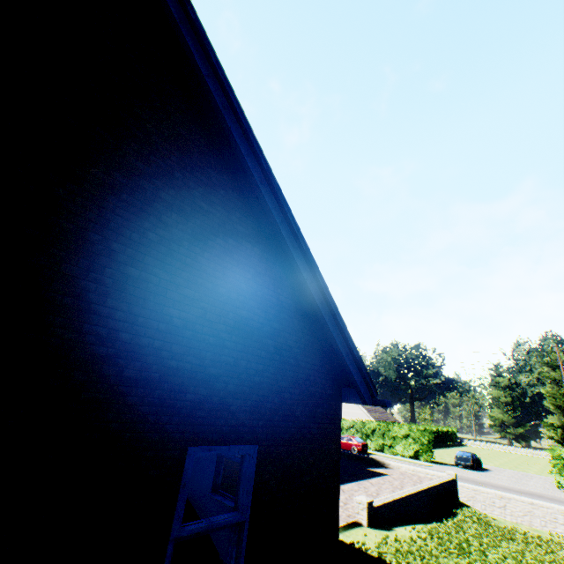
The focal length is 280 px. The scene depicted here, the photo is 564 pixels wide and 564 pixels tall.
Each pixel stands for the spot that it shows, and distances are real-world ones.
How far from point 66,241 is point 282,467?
12.6 feet

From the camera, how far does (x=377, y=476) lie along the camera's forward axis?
14562 mm

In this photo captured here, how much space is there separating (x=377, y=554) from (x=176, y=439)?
681 centimetres

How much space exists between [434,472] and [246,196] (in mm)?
18864

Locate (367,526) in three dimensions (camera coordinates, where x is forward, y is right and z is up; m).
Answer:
(8.41, 2.54, -7.29)

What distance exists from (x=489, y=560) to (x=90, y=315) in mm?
10602

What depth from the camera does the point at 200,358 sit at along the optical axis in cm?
336

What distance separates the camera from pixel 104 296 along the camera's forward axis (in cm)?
273

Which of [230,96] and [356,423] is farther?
[356,423]

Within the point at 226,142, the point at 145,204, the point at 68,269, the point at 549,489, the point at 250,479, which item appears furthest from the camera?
the point at 549,489

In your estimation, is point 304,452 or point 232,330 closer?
point 232,330

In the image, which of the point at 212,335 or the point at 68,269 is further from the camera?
the point at 212,335

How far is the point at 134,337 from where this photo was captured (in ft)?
9.39

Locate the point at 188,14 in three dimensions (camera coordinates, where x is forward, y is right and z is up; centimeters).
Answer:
(350, -116, 332)

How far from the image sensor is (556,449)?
2534 centimetres

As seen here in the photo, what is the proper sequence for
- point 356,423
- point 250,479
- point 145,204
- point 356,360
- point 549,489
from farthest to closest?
point 356,423
point 549,489
point 356,360
point 250,479
point 145,204

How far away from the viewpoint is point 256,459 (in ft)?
12.1

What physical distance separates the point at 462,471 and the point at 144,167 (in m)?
37.3

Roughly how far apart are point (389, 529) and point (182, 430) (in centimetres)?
915

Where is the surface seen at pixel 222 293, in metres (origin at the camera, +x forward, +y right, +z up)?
(3.78, -0.80, -0.16)

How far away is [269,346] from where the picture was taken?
4227 mm

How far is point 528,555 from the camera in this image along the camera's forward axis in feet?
27.6

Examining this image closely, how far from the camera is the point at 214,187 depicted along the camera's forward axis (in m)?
4.03
